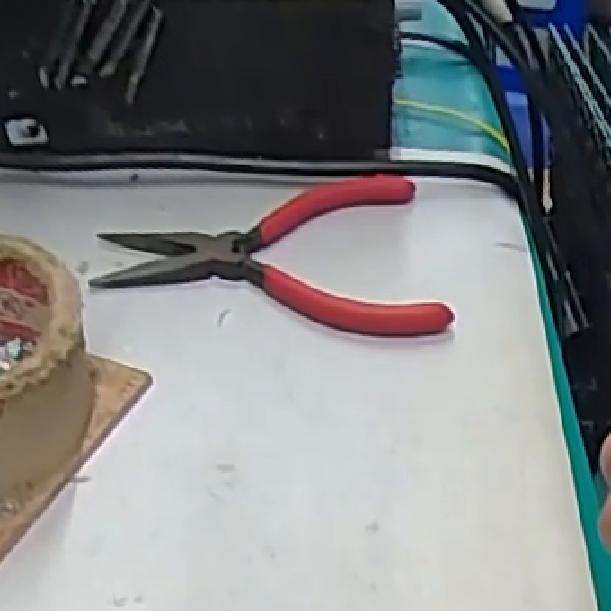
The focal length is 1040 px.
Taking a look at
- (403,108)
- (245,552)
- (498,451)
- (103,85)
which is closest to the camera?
(245,552)

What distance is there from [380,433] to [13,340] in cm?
12.1

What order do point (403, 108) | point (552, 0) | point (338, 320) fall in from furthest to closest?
point (552, 0), point (403, 108), point (338, 320)

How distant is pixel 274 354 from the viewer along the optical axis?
0.347 m

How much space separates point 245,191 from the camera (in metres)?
0.427

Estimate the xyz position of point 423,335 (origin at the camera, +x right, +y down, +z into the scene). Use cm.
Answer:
(4.1, 1.0, 35.7)

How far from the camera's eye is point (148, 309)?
365mm

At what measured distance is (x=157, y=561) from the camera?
0.924 feet

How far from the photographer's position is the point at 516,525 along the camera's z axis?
293mm

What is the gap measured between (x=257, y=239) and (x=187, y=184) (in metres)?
0.050

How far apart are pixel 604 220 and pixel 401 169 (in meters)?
0.283

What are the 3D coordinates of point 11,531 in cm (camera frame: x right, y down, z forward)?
(-7.9, 6.1, 28.5)

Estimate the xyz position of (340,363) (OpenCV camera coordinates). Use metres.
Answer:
(0.012, 0.020, 0.346)

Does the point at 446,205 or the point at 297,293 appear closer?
the point at 297,293

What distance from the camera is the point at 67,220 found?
0.415 m

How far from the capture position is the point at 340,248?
0.393 m

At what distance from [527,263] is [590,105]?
0.297 meters

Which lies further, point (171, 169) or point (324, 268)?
point (171, 169)

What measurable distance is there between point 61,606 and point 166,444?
0.203 ft

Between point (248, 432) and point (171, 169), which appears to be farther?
point (171, 169)

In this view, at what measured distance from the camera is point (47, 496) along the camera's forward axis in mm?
296

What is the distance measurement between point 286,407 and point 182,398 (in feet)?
0.108

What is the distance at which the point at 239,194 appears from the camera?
1.400 ft
